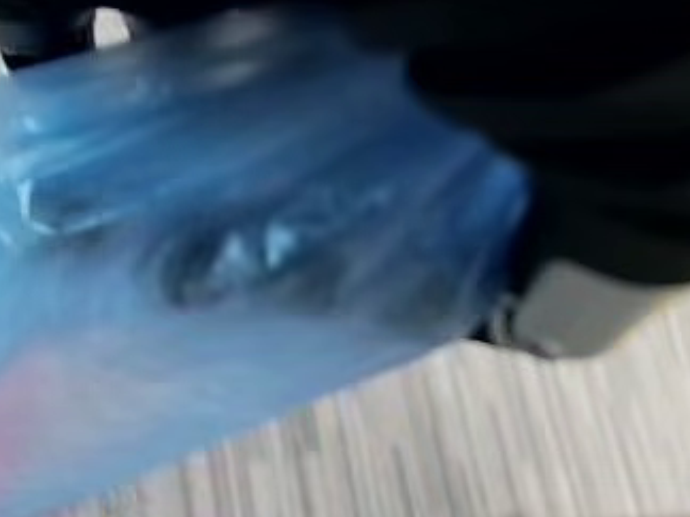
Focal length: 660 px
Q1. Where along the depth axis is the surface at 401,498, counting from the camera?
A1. 93.3 centimetres

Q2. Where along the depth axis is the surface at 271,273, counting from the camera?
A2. 11.1 centimetres

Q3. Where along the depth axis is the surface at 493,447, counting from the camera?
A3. 111.1 centimetres

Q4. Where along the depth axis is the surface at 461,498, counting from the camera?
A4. 101.9 centimetres

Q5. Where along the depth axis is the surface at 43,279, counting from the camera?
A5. 10.6 centimetres

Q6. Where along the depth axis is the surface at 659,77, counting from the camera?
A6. 6.0 centimetres

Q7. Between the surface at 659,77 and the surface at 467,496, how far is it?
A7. 105.9 centimetres

